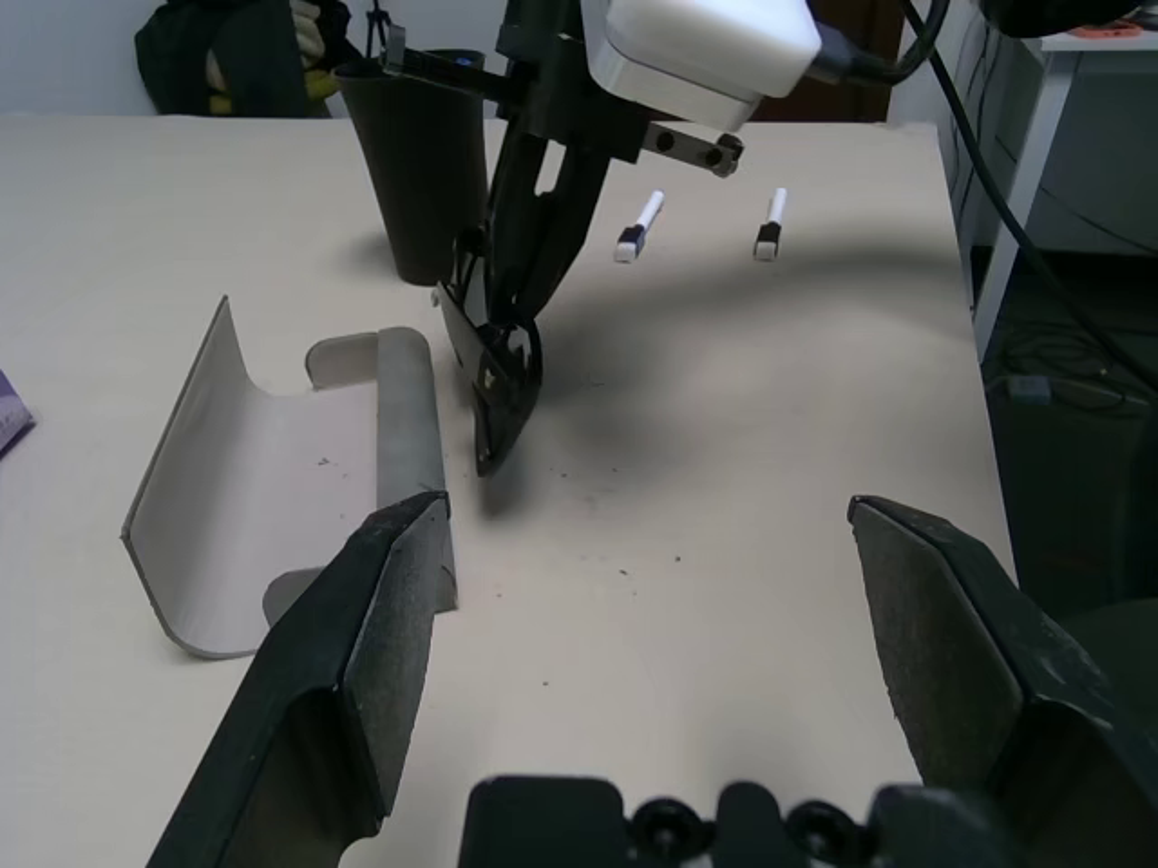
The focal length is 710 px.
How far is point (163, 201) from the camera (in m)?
0.598
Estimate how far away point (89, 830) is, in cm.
17.2
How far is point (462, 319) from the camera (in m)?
0.257
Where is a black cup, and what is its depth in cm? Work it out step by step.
Position in the image: (420, 131)
Edge pixels: (372, 179), (484, 144)
Size in the image = sqrt((484 - 372)**2 + (179 - 144)**2) = 117 px
Real size ~ 6.4 cm
Distance from the camera = focal length * real size / size in the image = 710 * 6.4 / 117 = 38.8 cm
